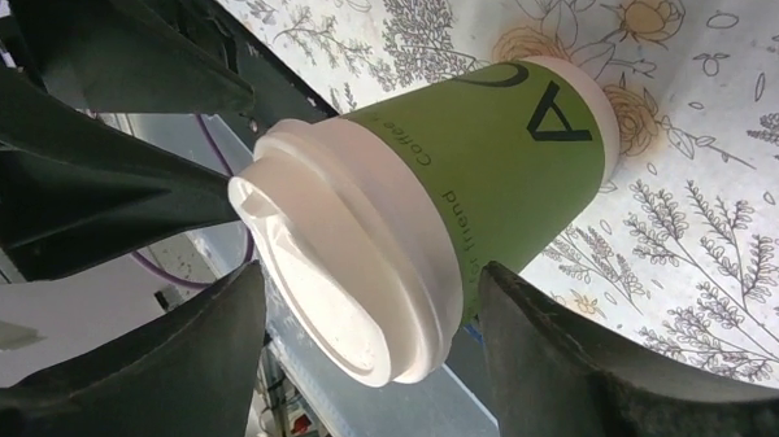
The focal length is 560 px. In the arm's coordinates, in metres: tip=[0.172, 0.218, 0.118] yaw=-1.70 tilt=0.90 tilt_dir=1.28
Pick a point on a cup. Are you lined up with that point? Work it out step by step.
Cup: pixel (401, 192)
Going straight down, the gripper lands at: (533, 166)
Gap right in the picture: about -0.003 m
Gap up in the picture: about 0.017 m (measured parallel to the ground, though from here the point appears below the landing spot)
Picture right, in the arm's axes = (cos(yaw), sin(yaw)) = (cos(-1.70), sin(-1.70)) = (-0.129, -0.992)
Picture up, in the arm's axes = (-sin(yaw), cos(yaw)) = (0.992, -0.129)
Move = gap right * picture right + gap up * picture up = -0.003 * (-0.129, -0.992) + 0.017 * (0.992, -0.129) = (0.017, 0.001) m
Target = tip + move = (0.172, 0.218) + (0.017, 0.001) = (0.189, 0.219) m
Distance to move = sqrt(0.017^2 + 0.001^2) = 0.017 m
Lined up (within 0.02 m)? 0.017 < 0.02, so yes
